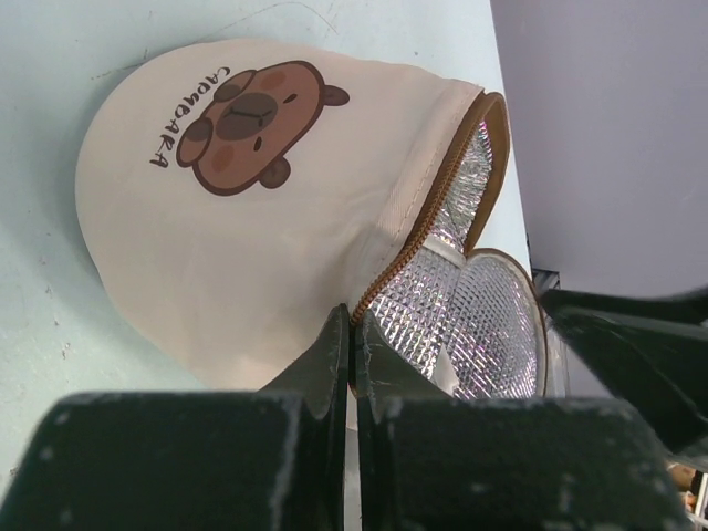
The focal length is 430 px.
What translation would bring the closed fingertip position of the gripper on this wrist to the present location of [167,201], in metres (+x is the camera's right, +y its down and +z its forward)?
(-0.083, -0.043, 0.042)

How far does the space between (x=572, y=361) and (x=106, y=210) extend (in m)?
0.736

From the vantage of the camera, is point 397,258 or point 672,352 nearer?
point 397,258

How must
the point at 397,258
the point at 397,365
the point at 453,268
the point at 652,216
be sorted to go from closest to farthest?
the point at 397,365
the point at 397,258
the point at 453,268
the point at 652,216

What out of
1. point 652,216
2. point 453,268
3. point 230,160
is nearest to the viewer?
point 230,160

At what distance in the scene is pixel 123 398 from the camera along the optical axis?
0.034m

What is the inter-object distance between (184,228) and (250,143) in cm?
4.7

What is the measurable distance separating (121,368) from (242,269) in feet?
0.368

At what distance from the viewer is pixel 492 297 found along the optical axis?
245 mm

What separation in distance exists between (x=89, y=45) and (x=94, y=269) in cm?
10.4

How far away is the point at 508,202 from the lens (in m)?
0.535

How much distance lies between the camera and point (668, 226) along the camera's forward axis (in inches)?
20.59

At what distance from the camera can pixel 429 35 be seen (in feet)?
1.220

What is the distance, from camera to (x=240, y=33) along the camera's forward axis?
0.815 feet

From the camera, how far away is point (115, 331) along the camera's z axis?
222 mm

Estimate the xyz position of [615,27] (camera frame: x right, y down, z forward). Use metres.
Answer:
(0.268, -0.241, 0.449)

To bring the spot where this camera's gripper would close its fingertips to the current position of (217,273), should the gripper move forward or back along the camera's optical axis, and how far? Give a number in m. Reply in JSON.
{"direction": "forward", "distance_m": 0.028}

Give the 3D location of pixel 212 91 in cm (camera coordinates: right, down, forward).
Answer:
(-7.2, -8.2, 21.1)

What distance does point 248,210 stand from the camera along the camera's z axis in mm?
172

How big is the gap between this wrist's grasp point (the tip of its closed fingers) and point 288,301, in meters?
0.026

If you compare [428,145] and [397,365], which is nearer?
[397,365]

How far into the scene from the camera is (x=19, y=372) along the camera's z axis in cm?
19.6

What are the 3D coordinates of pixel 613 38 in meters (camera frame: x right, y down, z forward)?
(0.269, -0.233, 0.455)

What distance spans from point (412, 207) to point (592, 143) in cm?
48.4

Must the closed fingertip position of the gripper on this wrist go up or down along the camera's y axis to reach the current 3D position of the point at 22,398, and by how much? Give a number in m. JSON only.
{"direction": "down", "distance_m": 0.048}

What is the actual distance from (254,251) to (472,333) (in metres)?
0.133

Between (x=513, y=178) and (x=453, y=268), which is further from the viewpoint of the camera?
(x=513, y=178)
